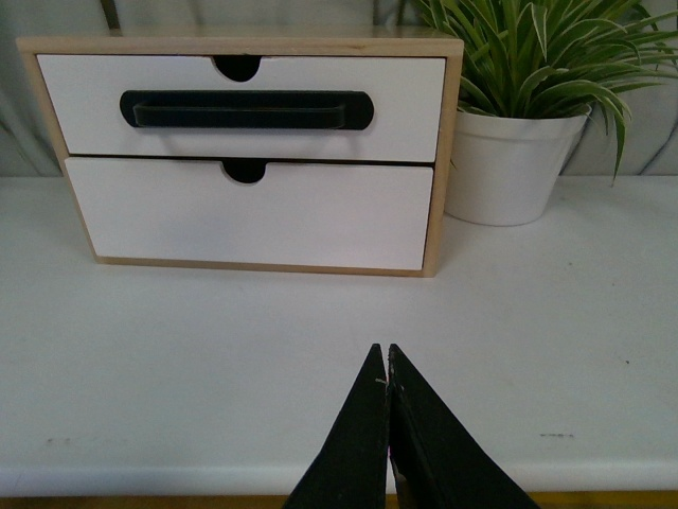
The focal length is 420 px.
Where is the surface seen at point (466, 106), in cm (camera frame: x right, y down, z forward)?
(14.0, -16.9, 46.3)

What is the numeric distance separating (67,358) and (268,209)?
0.663 ft

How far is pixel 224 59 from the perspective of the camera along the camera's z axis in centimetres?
33.1

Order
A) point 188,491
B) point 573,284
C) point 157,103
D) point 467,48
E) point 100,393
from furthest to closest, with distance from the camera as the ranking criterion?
point 467,48, point 573,284, point 157,103, point 100,393, point 188,491

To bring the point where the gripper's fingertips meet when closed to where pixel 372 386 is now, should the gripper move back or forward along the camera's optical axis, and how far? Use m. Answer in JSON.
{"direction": "back", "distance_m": 0.019}

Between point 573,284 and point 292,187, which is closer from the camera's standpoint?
point 292,187

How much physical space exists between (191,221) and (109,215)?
8.1cm

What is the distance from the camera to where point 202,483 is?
0.814ft

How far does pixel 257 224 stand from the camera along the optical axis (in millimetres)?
396

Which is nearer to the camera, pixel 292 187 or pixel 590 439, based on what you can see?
pixel 590 439

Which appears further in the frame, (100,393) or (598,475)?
(100,393)

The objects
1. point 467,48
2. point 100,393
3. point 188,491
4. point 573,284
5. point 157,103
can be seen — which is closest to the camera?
point 188,491

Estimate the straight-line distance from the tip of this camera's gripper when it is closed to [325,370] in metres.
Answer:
0.226

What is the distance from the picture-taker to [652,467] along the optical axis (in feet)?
0.823

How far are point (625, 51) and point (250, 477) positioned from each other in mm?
508

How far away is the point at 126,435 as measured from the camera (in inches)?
10.61

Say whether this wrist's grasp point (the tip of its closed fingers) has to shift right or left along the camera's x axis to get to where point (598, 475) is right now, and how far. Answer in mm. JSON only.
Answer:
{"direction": "right", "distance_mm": 147}

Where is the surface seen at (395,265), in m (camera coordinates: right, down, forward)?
(0.054, 0.006, 0.409)

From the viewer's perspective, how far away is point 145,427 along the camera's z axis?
0.274 meters

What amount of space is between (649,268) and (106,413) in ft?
1.695

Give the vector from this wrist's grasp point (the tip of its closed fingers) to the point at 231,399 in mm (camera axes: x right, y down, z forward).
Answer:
(-83, 75, 194)

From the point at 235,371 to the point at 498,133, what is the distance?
350 millimetres

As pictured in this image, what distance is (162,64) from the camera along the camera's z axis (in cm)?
32.5

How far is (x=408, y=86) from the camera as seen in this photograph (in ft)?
1.056

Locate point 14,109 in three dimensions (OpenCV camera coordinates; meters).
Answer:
(-0.469, -0.216, 0.603)

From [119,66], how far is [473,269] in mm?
367

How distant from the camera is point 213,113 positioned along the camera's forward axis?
0.318m
